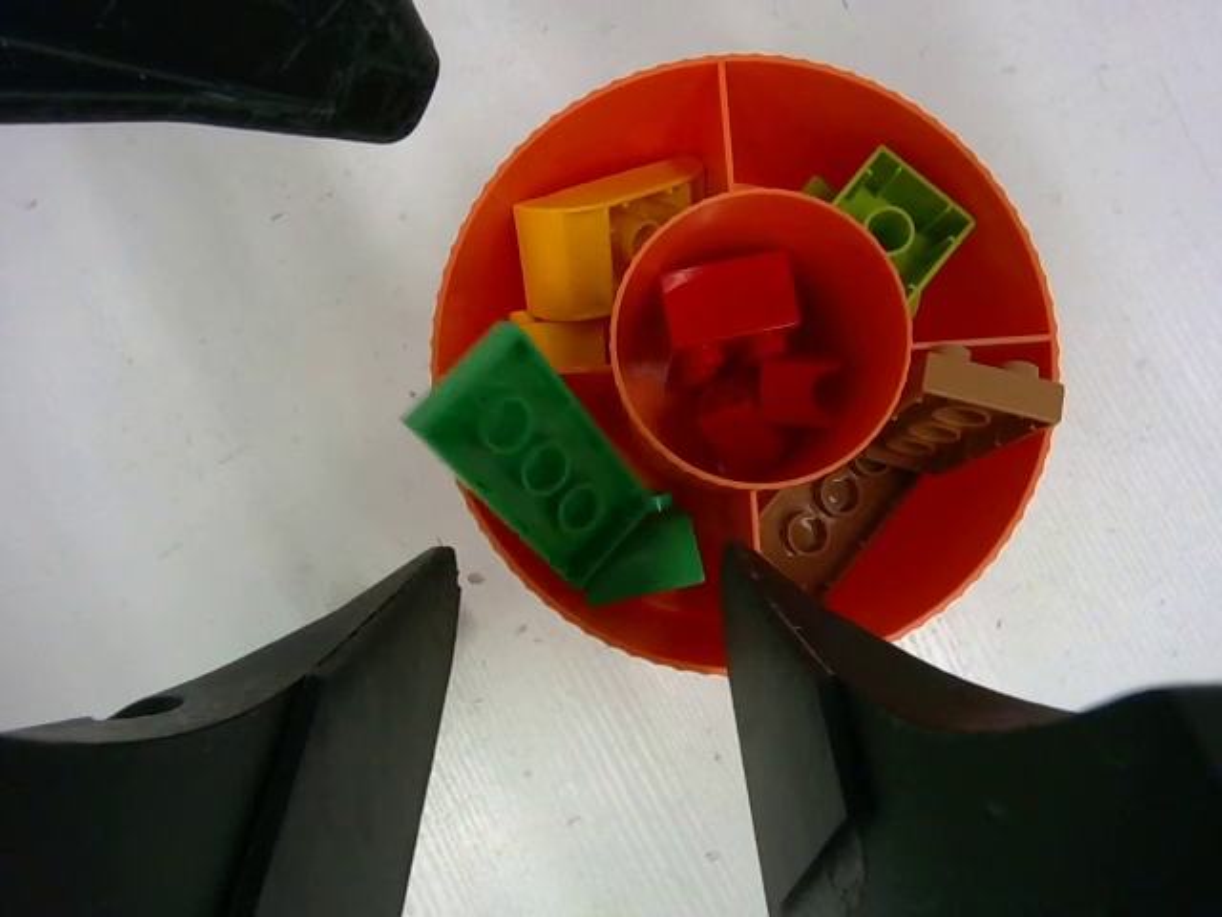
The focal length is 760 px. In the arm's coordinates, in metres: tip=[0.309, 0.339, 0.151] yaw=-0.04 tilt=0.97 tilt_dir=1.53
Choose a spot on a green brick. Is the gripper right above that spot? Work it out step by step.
Green brick: at (537, 459)
Spot straight below the gripper: (594, 557)
Offset right in the picture ≈ -0.012 m
Offset up in the picture ≈ 0.022 m
Picture right, in the arm's axes = (cos(yaw), sin(yaw)) = (cos(-0.04), sin(-0.04)) = (0.999, -0.040)
Picture up, in the arm's axes = (-sin(yaw), cos(yaw)) = (0.040, 0.999)
Move = offset right × picture right + offset up × picture up = -0.012 × (0.999, -0.040) + 0.022 × (0.040, 0.999) = (-0.011, 0.022) m
Target = tip + move = (0.309, 0.339) + (-0.011, 0.022) = (0.298, 0.361) m
Distance to move = √((-0.011)² + 0.022²) = 0.025 m
Lined up (within 0.02 m)? 0.025 ≥ 0.02, so no
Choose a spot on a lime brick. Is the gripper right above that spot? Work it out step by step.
Lime brick: at (898, 218)
Spot straight below the gripper: (594, 557)
Offset right in the picture ≈ 0.079 m
Offset up in the picture ≈ 0.084 m
Picture right, in the arm's axes = (cos(yaw), sin(yaw)) = (cos(-0.04), sin(-0.04)) = (0.999, -0.040)
Picture up, in the arm's axes = (-sin(yaw), cos(yaw)) = (0.040, 0.999)
Move = offset right × picture right + offset up × picture up = 0.079 × (0.999, -0.040) + 0.084 × (0.040, 0.999) = (0.082, 0.081) m
Target = tip + move = (0.309, 0.339) + (0.082, 0.081) = (0.391, 0.420) m
Distance to move = √(0.082² + 0.081²) = 0.115 m
Lined up (within 0.02 m)? 0.115 ≥ 0.02, so no
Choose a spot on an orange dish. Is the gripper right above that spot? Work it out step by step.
Orange dish: at (459, 249)
Spot straight below the gripper: (594, 557)
Offset right in the picture ≈ -0.031 m
Offset up in the picture ≈ 0.074 m
Picture right, in the arm's axes = (cos(yaw), sin(yaw)) = (cos(-0.04), sin(-0.04)) = (0.999, -0.040)
Picture up, in the arm's axes = (-sin(yaw), cos(yaw)) = (0.040, 0.999)
Move = offset right × picture right + offset up × picture up = -0.031 × (0.999, -0.040) + 0.074 × (0.040, 0.999) = (-0.028, 0.075) m
Target = tip + move = (0.309, 0.339) + (-0.028, 0.075) = (0.281, 0.414) m
Distance to move = √((-0.028)² + 0.075²) = 0.080 m
Lined up (within 0.02 m)? 0.080 ≥ 0.02, so no
